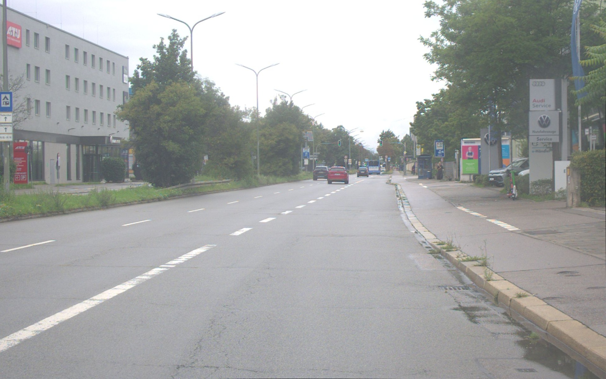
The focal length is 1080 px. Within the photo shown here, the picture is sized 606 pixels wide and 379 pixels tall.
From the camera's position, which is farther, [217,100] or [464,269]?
[217,100]

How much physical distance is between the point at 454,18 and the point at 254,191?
104ft

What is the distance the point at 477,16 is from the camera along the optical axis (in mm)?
44071

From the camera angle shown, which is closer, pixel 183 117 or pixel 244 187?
pixel 183 117

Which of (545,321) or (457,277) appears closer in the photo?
(545,321)

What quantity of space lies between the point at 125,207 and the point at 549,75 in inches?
723

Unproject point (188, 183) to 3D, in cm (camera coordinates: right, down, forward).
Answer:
(-590, -10, 5677)

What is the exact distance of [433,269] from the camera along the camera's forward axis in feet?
60.6

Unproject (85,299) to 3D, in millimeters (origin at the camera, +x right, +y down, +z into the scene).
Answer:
(-2729, 1438, 13715)

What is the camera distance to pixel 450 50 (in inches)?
2031

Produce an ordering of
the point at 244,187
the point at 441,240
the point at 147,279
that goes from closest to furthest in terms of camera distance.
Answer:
the point at 147,279 < the point at 441,240 < the point at 244,187

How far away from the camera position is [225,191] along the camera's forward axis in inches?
2554

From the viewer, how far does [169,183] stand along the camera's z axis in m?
55.7

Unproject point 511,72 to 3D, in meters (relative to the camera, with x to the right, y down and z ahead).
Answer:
(8.12, -4.33, 41.76)

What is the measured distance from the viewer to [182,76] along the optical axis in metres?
56.1

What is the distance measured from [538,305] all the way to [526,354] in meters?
2.61

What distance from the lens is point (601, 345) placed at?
31.5 ft

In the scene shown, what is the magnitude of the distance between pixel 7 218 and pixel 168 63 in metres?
28.3

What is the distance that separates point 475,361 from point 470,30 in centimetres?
3488

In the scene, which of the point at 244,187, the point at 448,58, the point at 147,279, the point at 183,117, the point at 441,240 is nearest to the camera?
the point at 147,279

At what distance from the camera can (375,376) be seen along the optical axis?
8.67 m

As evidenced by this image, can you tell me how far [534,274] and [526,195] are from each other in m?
29.2

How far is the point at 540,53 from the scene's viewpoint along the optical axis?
40785mm
